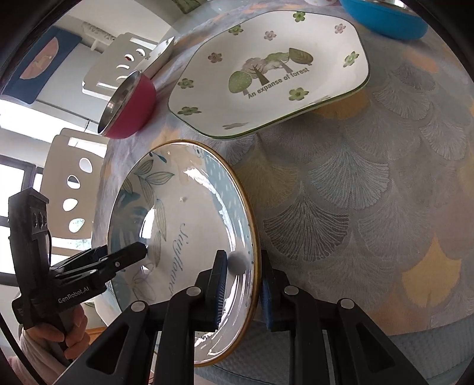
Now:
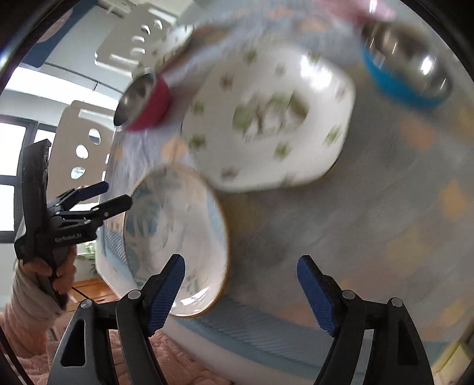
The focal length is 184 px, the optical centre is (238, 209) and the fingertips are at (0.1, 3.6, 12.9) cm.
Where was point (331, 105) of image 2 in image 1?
[335, 41]
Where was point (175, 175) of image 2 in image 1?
[163, 156]
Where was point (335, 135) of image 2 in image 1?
[351, 58]
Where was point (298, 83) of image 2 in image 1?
[292, 40]
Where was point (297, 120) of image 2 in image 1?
[304, 65]
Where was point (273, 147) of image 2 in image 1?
[285, 94]
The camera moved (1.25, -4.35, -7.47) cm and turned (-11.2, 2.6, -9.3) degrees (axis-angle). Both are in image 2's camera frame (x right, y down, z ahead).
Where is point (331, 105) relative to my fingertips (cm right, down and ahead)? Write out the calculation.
Match in image 1: (335, 41)
Lens distortion: too large to triangulate
Estimated depth ≈ 14.1 cm
Right of the camera ≈ 9.1 cm
Down from the camera ≈ -10.2 cm
Offset = (right, down, depth) - fingertips = (9.1, -10.2, 14.1) - (0.1, 3.6, 12.9) = (9.0, -13.8, 1.2) cm
If I closed now, would that point be between the fingertips? no
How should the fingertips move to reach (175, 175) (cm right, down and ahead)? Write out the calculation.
Match in image 1: (163, 156)
Lens distortion: small
Without the rotation = (163, 156) rotated by (11.2, -2.6, 9.3) degrees = (160, 99)
Disparity in y = 99 - 175 = -76 px
Pixels from centre = 99 - 209 = -110 px
Depth = (focal length × move down - pixels from centre × move ahead) / disparity = (184 × (-4.35) - (-110) × (-7.47)) / (-76) = (-800.4 - 821.7) / (-76) = -1622.1 / (-76) = 21.3 cm
Right of the camera ≈ -7.8 cm
Down from the camera ≈ -4.2 cm
Offset = (right, down, depth) - fingertips = (-7.8, -4.2, 21.3) - (0.1, 3.6, 12.9) = (-7.9, -7.8, 8.4) cm
If I closed now, would that point be between the fingertips? no
